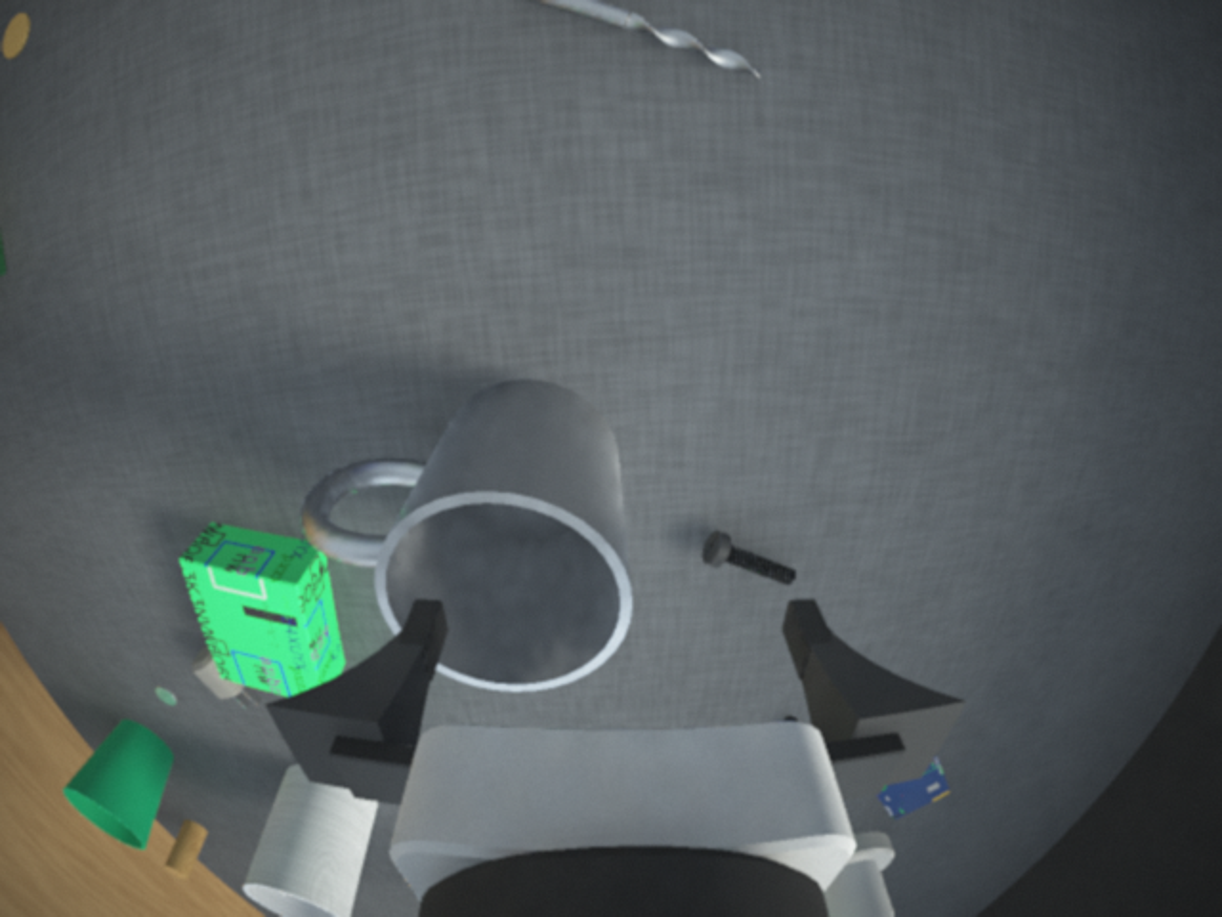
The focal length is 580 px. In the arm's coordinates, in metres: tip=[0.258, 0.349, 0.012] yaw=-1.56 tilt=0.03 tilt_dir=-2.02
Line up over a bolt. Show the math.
Bolt: at (743, 558)
Going straight down, the gripper lands at: (608, 483)
Gap right in the picture ≈ 0.056 m
Gap up in the picture ≈ -0.032 m
Picture right, in the arm's axes = (cos(yaw), sin(yaw)) = (cos(-1.56), sin(-1.56)) = (0.011, -1.000)
Picture up, in the arm's axes = (-sin(yaw), cos(yaw)) = (1.000, 0.011)
Move = gap right × picture right + gap up × picture up = 0.056 × (0.011, -1.000) + (-0.032) × (1.000, 0.011) = (-0.031, -0.056) m
New position = tip + move = (0.258, 0.349) + (-0.031, -0.056) = (0.227, 0.293) m
Length of the move = √((-0.031)² + (-0.056)²) = 0.064 m
Lined up before moving (within 0.02 m)? 0.064 ≥ 0.02, so no
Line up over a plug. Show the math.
Plug: at (222, 686)
Going straight down, the gripper lands at: (608, 483)
Gap right in the picture ≈ -0.216 m
Gap up in the picture ≈ -0.121 m
Picture right, in the arm's axes = (cos(yaw), sin(yaw)) = (cos(-1.56), sin(-1.56)) = (0.011, -1.000)
Picture up, in the arm's axes = (-sin(yaw), cos(yaw)) = (1.000, 0.011)
Move = gap right × picture right + gap up × picture up = -0.216 × (0.011, -1.000) + (-0.121) × (1.000, 0.011) = (-0.123, 0.215) m
New position = tip + move = (0.258, 0.349) + (-0.123, 0.215) = (0.135, 0.564) m
Length of the move = √((-0.123)² + 0.215²) = 0.248 m
Lined up before moving (within 0.02 m)? 0.248 ≥ 0.02, so no
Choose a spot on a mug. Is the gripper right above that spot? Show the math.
Mug: at (493, 554)
Going straight down, the gripper lands at: (608, 483)
Gap right in the picture ≈ -0.045 m
Gap up in the picture ≈ -0.022 m
Picture right, in the arm's axes = (cos(yaw), sin(yaw)) = (cos(-1.56), sin(-1.56)) = (0.011, -1.000)
Picture up, in the arm's axes = (-sin(yaw), cos(yaw)) = (1.000, 0.011)
Move = gap right × picture right + gap up × picture up = -0.045 × (0.011, -1.000) + (-0.022) × (1.000, 0.011) = (-0.022, 0.045) m
New position = tip + move = (0.258, 0.349) + (-0.022, 0.045) = (0.236, 0.394) m
Length of the move = √((-0.022)² + 0.045²) = 0.050 m
Lined up (within 0.02 m)? 0.050 ≥ 0.02, so no
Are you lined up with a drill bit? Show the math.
Drill bit: at (642, 25)
Going straight down, the gripper lands at: (608, 483)
Gap right in the picture ≈ 0.009 m
Gap up in the picture ≈ 0.168 m
Picture right, in the arm's axes = (cos(yaw), sin(yaw)) = (cos(-1.56), sin(-1.56)) = (0.011, -1.000)
Picture up, in the arm's axes = (-sin(yaw), cos(yaw)) = (1.000, 0.011)
Move = gap right × picture right + gap up × picture up = 0.009 × (0.011, -1.000) + 0.168 × (1.000, 0.011) = (0.168, -0.007) m
New position = tip + move = (0.258, 0.349) + (0.168, -0.007) = (0.426, 0.342) m
Length of the move = √(0.168² + (-0.007)²) = 0.168 m
Lined up (within 0.02 m)? 0.168 ≥ 0.02, so no
